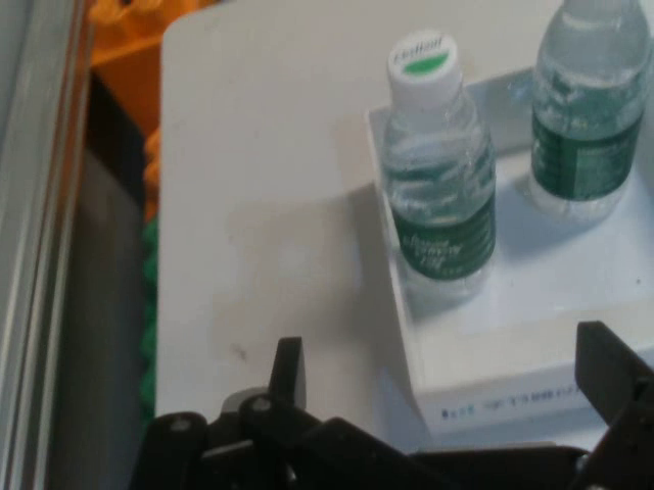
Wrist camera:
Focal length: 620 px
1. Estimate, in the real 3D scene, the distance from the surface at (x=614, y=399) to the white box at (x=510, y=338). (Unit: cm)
25.1 centimetres
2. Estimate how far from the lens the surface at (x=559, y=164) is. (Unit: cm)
37.2 centimetres
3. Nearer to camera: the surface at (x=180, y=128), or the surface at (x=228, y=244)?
the surface at (x=228, y=244)
